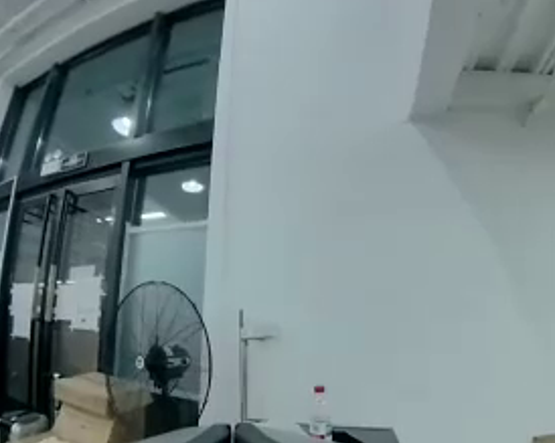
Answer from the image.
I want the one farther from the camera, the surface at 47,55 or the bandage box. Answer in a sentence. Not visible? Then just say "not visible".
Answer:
not visible
Point to the small bottle. Not visible? Then just say "not visible".
Answer:
319,407
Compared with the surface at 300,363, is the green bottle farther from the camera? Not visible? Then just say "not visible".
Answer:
not visible
